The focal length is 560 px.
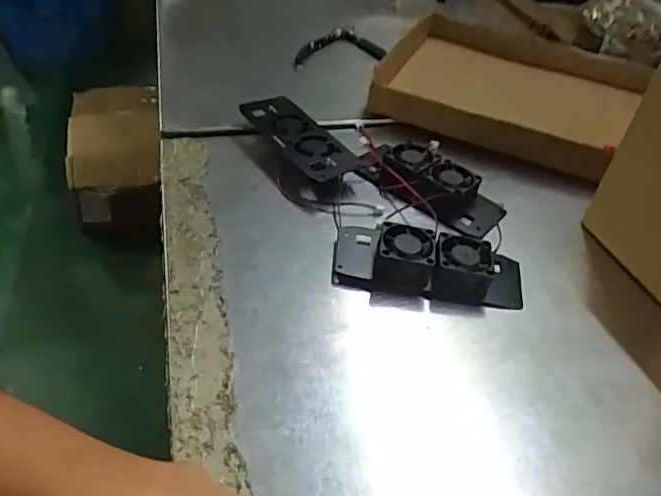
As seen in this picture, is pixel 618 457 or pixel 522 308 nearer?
pixel 618 457

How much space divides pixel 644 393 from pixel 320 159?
29.7cm

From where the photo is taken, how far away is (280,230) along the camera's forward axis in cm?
45.4

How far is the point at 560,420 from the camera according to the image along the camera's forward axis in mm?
339

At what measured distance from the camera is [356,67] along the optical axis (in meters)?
0.668

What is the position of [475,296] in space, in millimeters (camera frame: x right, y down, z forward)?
(104, 35, 404)

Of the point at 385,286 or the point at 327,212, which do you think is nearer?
the point at 385,286

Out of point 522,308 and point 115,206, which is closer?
point 522,308

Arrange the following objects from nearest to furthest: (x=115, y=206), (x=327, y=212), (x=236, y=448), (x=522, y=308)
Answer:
(x=236, y=448) < (x=522, y=308) < (x=327, y=212) < (x=115, y=206)

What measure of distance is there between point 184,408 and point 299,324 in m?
0.094

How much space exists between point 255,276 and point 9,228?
1.468 m

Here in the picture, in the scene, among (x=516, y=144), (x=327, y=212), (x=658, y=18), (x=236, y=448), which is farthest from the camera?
(x=658, y=18)

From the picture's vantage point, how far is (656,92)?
39.1 cm

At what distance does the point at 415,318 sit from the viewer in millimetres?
398

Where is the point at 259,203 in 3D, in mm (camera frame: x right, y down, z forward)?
(-60, -38, 472)

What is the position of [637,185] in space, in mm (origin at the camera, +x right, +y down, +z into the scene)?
(233, -48, 432)

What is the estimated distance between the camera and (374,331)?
0.381m

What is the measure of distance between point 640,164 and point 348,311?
246 millimetres

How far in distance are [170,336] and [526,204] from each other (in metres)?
0.340

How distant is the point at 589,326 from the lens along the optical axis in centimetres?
39.5

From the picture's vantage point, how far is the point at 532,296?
42.1 centimetres

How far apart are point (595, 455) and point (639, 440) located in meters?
0.032

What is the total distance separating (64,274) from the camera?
5.445 feet
